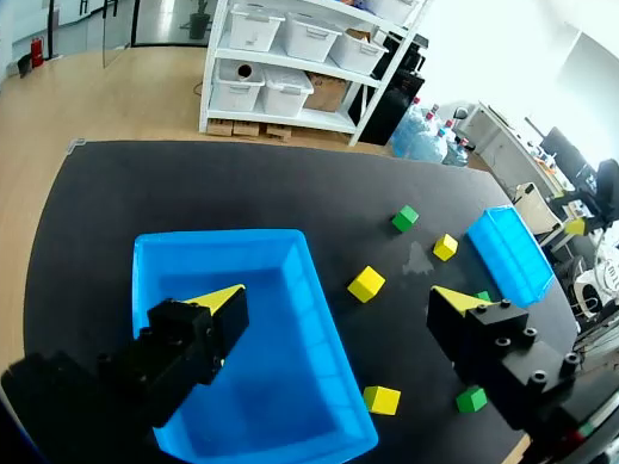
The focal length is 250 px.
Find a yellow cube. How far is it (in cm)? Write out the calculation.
Position in the image: (369, 282)
Edge pixels: (356, 296), (377, 273)
Apparent size = √((377 − 356)² + (296 − 273)²) = 31 px
Real size ≈ 3.9 cm
Distance = focal length × real size ÷ apparent size = 250 × 3.9 ÷ 31 = 31.5 cm
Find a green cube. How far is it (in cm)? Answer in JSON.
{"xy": [406, 217], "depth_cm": 40.5}
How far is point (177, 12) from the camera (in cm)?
173.6
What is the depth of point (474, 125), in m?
2.88
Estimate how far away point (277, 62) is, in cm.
120.0
